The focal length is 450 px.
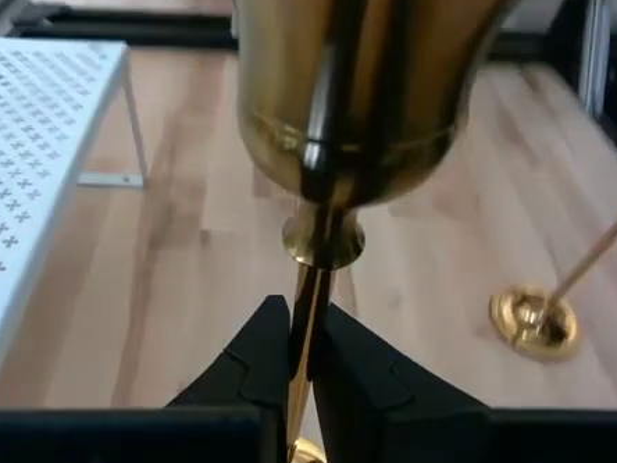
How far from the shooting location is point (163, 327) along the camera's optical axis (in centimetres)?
33.3

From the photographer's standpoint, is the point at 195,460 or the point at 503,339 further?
the point at 503,339

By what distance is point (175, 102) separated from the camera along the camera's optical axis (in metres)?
0.535

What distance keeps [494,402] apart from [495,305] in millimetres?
82

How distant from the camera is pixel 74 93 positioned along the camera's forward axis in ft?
0.946

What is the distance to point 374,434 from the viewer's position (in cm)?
6.2

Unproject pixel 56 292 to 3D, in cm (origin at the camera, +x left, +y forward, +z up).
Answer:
(20.2, 33.8, -4.9)

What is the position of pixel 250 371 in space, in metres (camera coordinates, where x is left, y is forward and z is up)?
(0.009, 0.067, -0.021)

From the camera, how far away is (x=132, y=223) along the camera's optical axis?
15.69 inches

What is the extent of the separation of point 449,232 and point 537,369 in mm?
140

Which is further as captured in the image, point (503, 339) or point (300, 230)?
point (503, 339)

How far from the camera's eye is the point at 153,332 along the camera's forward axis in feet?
1.079

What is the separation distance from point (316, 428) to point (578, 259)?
1.007 feet

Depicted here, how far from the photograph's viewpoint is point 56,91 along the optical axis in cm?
28.8

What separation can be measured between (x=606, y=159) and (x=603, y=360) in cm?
29.1

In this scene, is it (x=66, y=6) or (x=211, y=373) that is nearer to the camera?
(x=211, y=373)

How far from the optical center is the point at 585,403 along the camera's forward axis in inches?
13.51

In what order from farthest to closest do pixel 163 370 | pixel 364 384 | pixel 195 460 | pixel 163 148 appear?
pixel 163 148 → pixel 163 370 → pixel 364 384 → pixel 195 460

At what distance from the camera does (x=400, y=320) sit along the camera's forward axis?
0.369 m

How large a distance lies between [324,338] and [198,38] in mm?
637

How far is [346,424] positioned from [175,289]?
1.001ft

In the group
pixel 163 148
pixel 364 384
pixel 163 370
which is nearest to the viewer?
pixel 364 384

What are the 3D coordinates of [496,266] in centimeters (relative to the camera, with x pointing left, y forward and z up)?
(-16.7, 42.4, -3.1)
